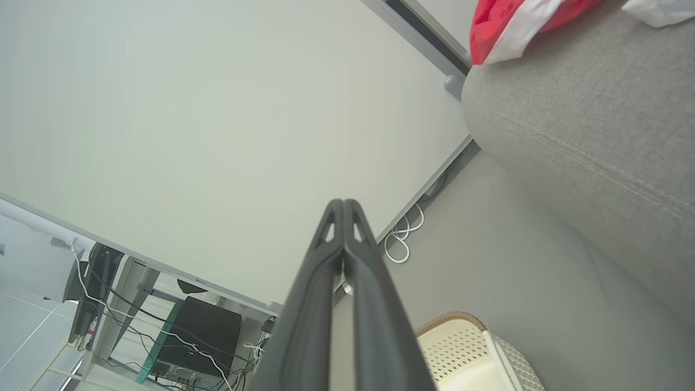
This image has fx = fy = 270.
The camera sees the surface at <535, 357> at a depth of 0.44 m.
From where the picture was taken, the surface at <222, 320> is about 1.92 m away.
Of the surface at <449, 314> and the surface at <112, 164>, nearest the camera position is the surface at <449, 314>.
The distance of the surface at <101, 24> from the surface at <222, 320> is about 1.92 m.
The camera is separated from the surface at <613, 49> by 0.19 m.
